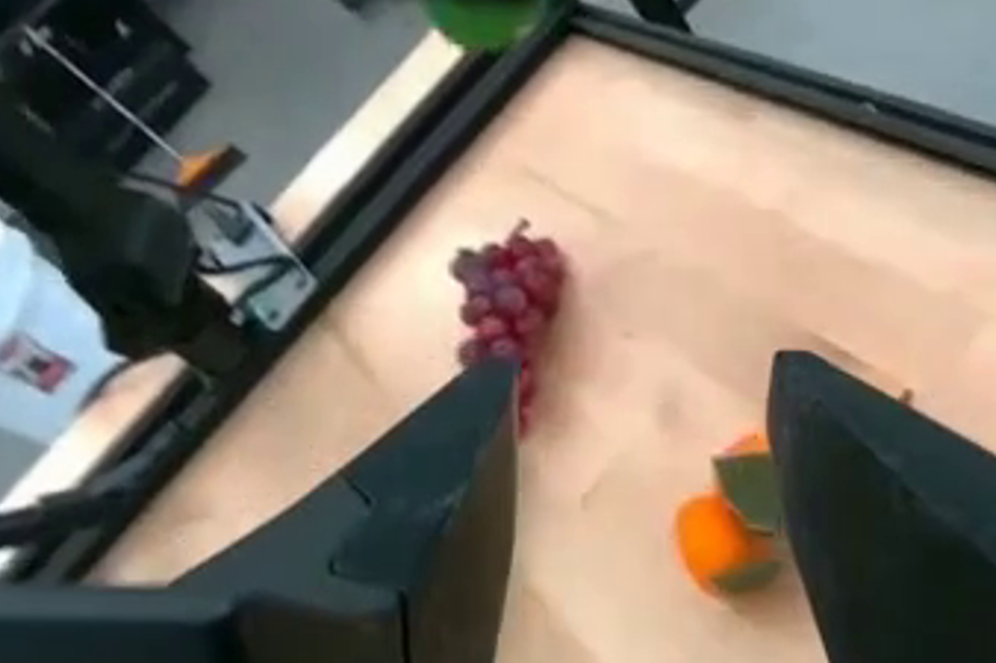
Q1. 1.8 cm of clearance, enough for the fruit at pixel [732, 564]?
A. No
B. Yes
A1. A

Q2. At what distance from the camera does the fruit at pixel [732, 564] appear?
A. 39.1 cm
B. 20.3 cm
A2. A

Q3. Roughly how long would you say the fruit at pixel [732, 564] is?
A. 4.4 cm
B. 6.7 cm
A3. A

